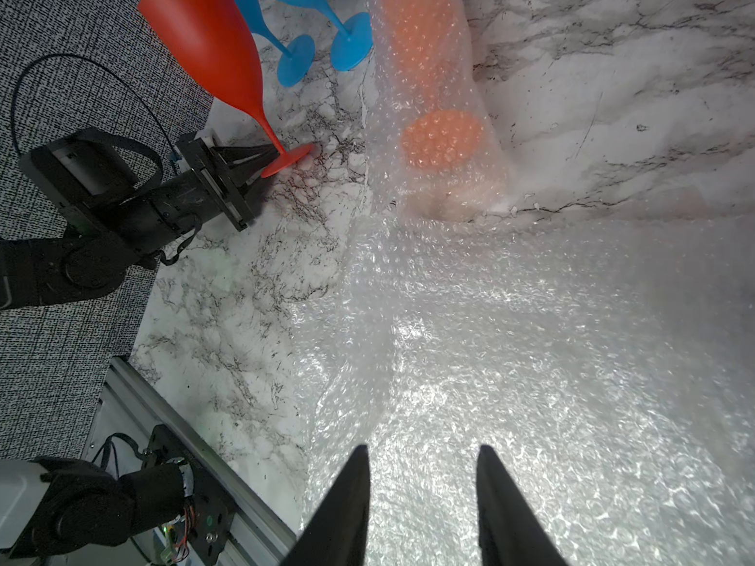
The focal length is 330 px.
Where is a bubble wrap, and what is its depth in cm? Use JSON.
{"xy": [437, 166], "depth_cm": 25.5}
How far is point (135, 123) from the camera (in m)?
0.552
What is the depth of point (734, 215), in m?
0.215
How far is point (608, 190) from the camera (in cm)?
25.4
